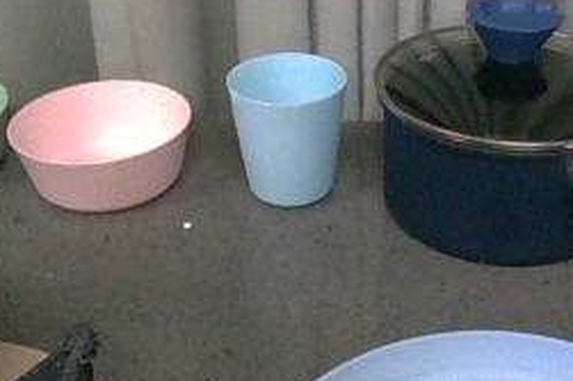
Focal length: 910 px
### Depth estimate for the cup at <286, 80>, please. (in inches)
25.0 in

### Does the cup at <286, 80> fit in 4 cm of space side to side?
No

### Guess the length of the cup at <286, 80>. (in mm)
108 mm

